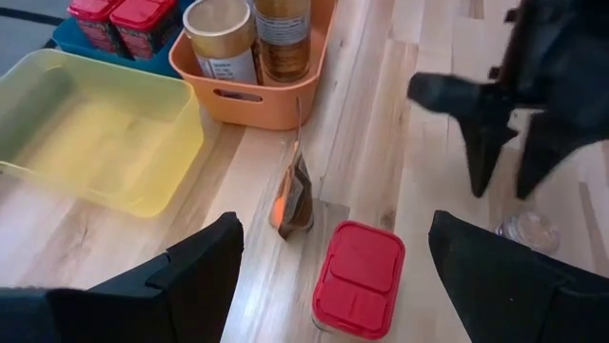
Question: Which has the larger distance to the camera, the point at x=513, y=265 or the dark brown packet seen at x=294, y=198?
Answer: The dark brown packet seen at x=294, y=198 is the farther one.

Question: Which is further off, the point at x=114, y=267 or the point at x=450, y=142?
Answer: The point at x=450, y=142 is the more distant one.

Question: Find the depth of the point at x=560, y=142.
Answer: 234 millimetres.

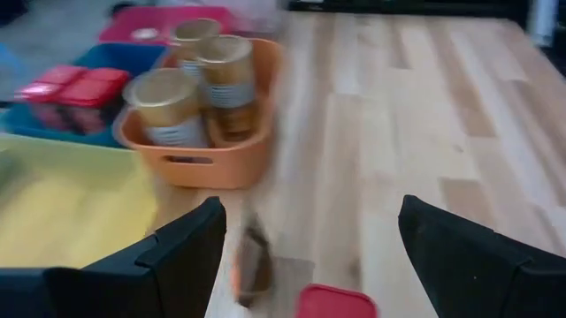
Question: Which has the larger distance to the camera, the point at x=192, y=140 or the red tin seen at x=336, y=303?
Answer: The point at x=192, y=140 is the farther one.

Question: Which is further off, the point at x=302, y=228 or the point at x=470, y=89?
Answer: The point at x=470, y=89 is the more distant one.

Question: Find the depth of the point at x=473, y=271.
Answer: 69 millimetres.

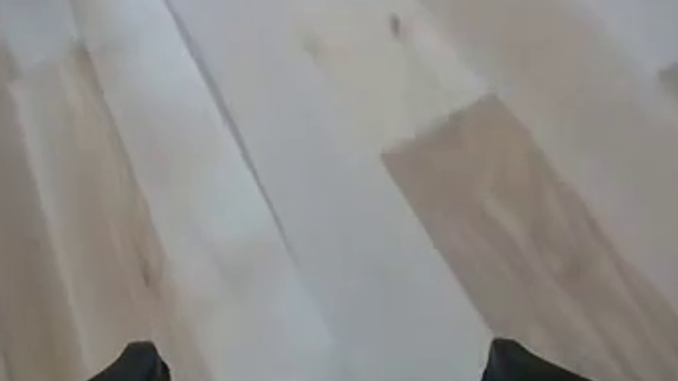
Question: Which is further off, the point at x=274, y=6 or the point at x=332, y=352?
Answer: The point at x=274, y=6 is the more distant one.

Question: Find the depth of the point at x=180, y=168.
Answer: 263 millimetres.

